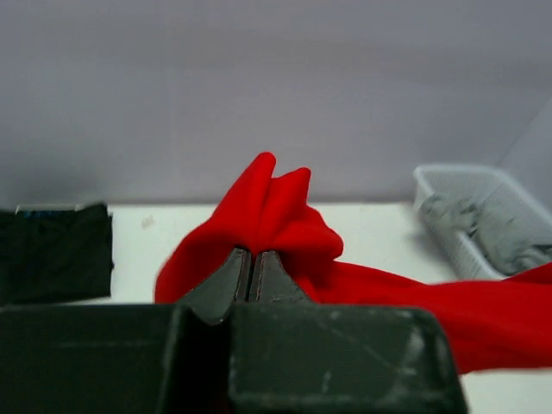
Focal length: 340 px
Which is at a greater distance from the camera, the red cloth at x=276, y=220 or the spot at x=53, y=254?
spot at x=53, y=254
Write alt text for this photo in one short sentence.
A dark gripper holds up a bunched red cloth over a white table, with a pale bin in the background.
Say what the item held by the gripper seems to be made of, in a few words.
Soft fabric
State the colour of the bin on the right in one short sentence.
The bin is white or light grey.
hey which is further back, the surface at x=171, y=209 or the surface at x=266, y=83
surface at x=171, y=209
